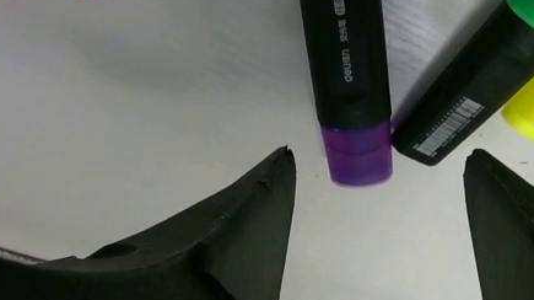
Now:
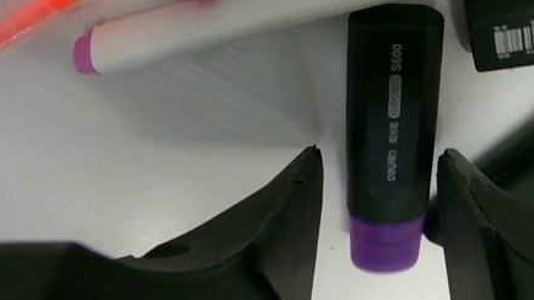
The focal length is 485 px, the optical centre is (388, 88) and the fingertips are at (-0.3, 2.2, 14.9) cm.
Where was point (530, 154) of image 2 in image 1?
[476, 51]
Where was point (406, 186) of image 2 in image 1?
[365, 86]
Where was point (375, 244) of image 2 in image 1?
[347, 153]
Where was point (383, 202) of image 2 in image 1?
[347, 106]
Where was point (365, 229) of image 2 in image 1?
[336, 138]
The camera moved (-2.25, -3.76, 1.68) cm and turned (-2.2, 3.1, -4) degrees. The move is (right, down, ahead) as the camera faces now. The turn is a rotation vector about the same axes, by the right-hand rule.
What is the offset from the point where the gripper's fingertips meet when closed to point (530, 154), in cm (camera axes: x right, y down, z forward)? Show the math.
Same point in image 1: (476, 51)
Lens distortion: small
Without the rotation = (476, 51) rotated by (2.2, -3.1, 4) degrees = (452, 38)
Disparity in y = 38 − 154 = -116 px
Pixels from centre = 38 − 88 = -50 px
Depth = (focal length × move down − pixels from centre × move ahead) / disparity = (485 × (-3.76) − (-50) × 1.68) / (-116) = (-1823.6 − (-84)) / (-116) = -1739.6 / (-116) = 15.0 cm
Right of the camera = (x − centre x) × depth / focal length = (530 − 388) × 15.0 / 485 = 4.4 cm
Down from the camera = (y − centre y) × depth / focal length = (154 − 88) × 15.0 / 485 = 2.0 cm
From the fingertips = (right, down, depth) − fingertips = (4.4, 2.0, 15.0) − (-0.3, 2.2, 14.9) = (4.7, -0.2, 0.1) cm
If I closed now, would that point be between the fingertips? maybe
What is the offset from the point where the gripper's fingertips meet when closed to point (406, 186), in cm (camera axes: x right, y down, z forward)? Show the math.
Same point in image 1: (365, 86)
Lens distortion: small
Without the rotation = (365, 86) rotated by (2.2, -3.1, 4) degrees = (339, 65)
Disparity in y = 65 − 186 = -121 px
Pixels from centre = 65 − 88 = -23 px
Depth = (focal length × move down − pixels from centre × move ahead) / disparity = (485 × (-3.76) − (-23) × 1.68) / (-121) = (-1823.6 − (-38.64)) / (-121) = -1784.96 / (-121) = 14.8 cm
Right of the camera = (x − centre x) × depth / focal length = (406 − 388) × 14.8 / 485 = 0.5 cm
Down from the camera = (y − centre y) × depth / focal length = (186 − 88) × 14.8 / 485 = 3.0 cm
From the fingertips = (right, down, depth) − fingertips = (0.5, 3.0, 14.8) − (-0.3, 2.2, 14.9) = (0.8, 0.8, -0.1) cm
If I closed now, would that point be between the fingertips? yes
